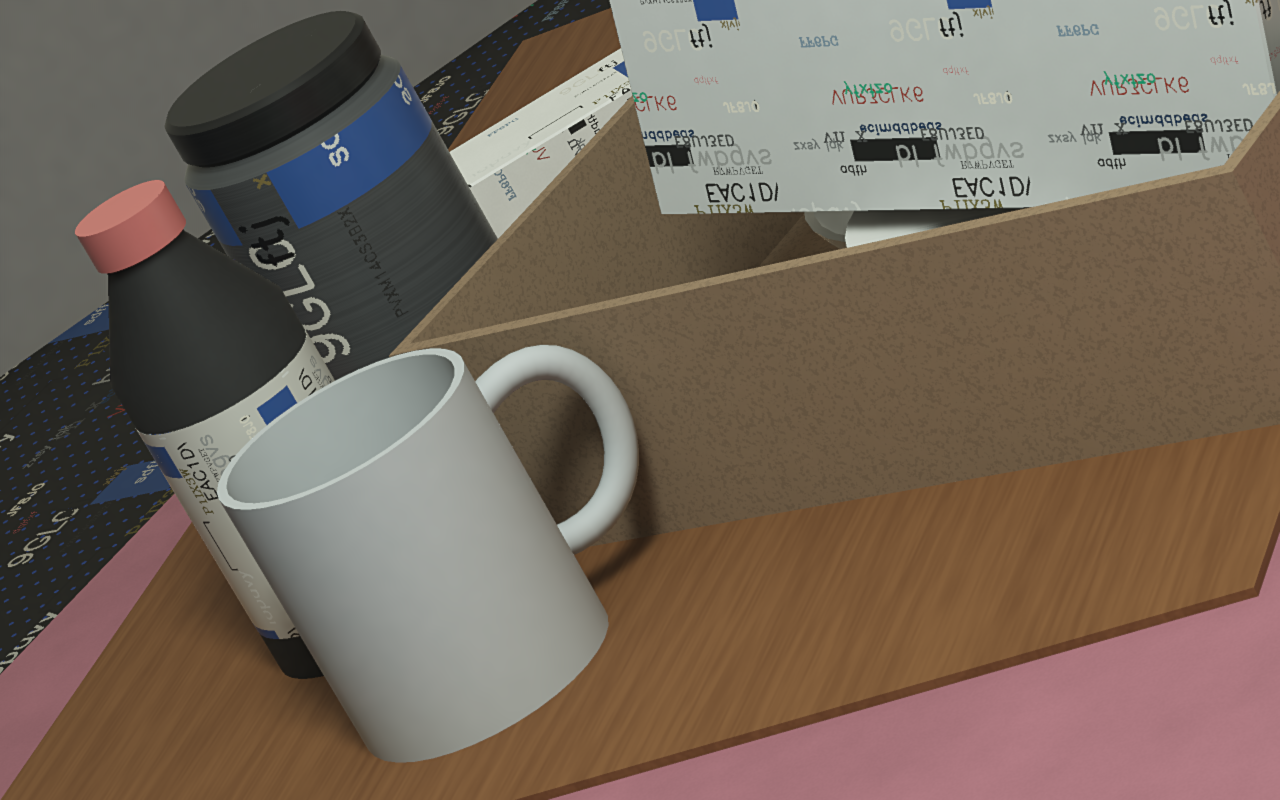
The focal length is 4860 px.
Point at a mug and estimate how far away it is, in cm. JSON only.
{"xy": [430, 544], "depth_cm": 133.8}
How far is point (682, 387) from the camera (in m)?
1.386
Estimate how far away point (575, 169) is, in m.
1.508
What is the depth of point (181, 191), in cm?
462.1
